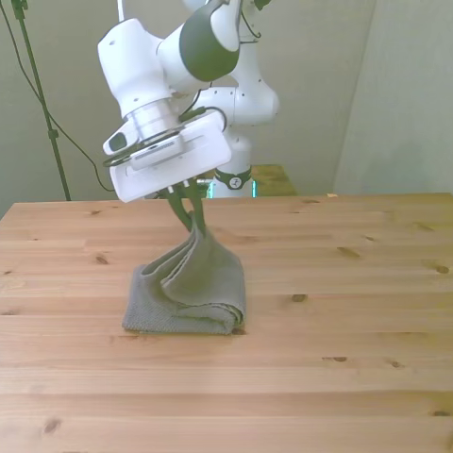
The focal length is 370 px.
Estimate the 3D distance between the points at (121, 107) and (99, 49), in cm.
8.7
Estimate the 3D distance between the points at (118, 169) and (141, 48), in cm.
18.2
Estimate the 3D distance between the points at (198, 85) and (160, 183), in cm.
16.8
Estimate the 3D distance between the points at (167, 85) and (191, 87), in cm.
3.8
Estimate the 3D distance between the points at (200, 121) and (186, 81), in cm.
7.3
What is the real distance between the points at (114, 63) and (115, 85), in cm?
3.0
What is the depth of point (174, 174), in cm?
59.4
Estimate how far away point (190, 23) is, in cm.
53.2
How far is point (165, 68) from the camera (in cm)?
58.7
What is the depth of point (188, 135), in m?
0.576
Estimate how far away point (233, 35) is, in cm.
54.5
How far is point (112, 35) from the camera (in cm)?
53.9
